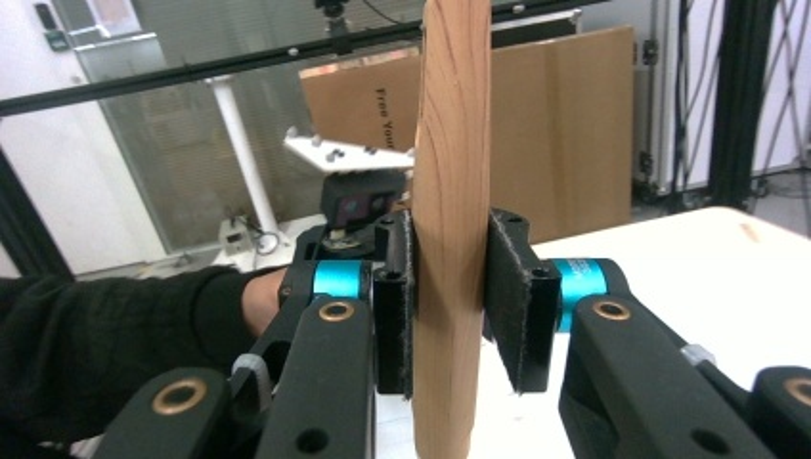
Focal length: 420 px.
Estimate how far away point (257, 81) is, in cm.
232.5
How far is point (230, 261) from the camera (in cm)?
221.0
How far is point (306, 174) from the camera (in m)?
2.56
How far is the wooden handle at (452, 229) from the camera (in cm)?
10.1
